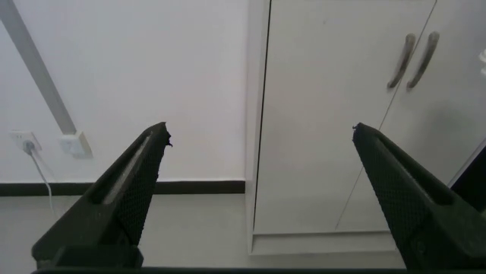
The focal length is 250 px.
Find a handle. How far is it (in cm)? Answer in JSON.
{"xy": [408, 45], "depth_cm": 35.9}
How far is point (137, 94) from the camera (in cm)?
65.2
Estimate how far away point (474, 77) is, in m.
0.406
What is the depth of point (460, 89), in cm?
41.8
